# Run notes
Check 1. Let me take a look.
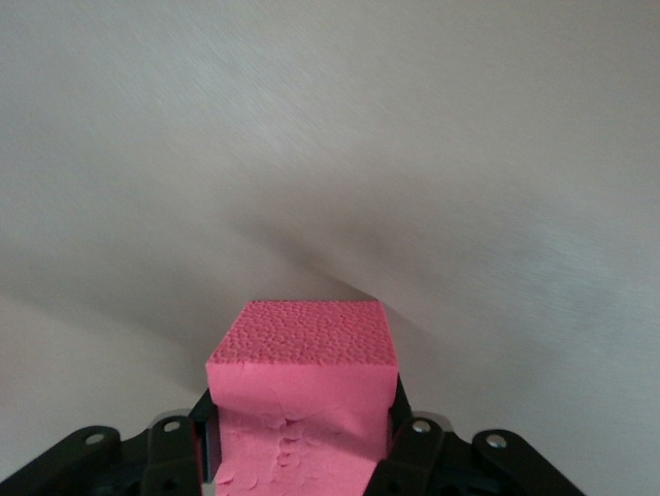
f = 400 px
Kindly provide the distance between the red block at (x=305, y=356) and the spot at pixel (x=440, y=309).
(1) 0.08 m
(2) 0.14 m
(1) 0.08 m
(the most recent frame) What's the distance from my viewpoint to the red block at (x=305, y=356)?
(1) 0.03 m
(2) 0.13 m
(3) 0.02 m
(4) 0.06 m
(2) 0.13 m
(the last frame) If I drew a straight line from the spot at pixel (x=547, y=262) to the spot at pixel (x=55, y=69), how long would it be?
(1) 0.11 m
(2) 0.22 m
(2) 0.22 m
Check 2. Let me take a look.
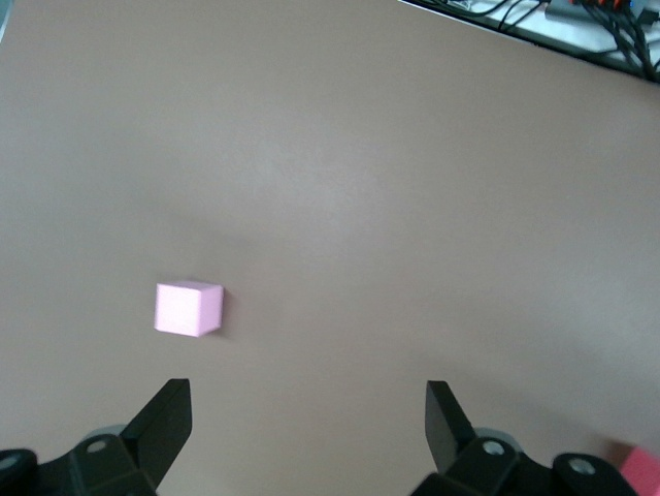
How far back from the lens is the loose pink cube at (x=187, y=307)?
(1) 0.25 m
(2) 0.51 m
(2) 0.51 m
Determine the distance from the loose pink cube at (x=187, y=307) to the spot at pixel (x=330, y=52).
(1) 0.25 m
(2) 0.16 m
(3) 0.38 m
(3) 0.38 m
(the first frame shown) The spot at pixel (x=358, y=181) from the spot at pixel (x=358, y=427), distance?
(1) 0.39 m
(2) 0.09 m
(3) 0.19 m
(2) 0.09 m
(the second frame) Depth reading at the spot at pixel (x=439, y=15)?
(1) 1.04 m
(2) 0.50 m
(2) 0.50 m
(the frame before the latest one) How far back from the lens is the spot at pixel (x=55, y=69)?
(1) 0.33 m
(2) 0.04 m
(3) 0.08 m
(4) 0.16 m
(4) 0.16 m
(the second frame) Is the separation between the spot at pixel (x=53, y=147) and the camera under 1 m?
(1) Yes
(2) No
(1) Yes
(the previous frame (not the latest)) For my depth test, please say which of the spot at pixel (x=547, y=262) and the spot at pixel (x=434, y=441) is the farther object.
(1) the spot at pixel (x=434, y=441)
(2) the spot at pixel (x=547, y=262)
(2) the spot at pixel (x=547, y=262)
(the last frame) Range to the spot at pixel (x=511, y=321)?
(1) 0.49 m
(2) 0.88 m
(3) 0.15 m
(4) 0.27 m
(1) 0.49 m
